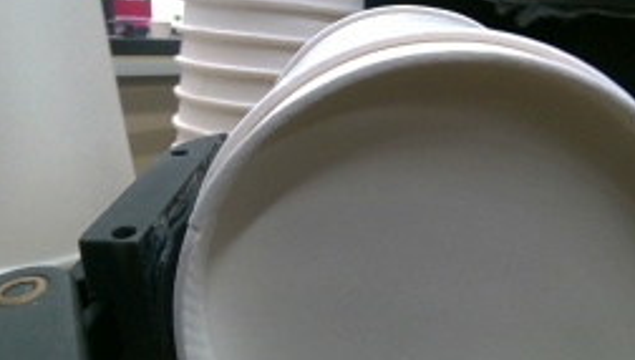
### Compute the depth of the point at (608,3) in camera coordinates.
about 90 millimeters

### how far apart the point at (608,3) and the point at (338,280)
about 67 millimeters

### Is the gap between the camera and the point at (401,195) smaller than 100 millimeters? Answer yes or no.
yes

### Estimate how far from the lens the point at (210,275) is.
about 74 millimeters

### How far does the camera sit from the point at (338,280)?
about 72 millimeters

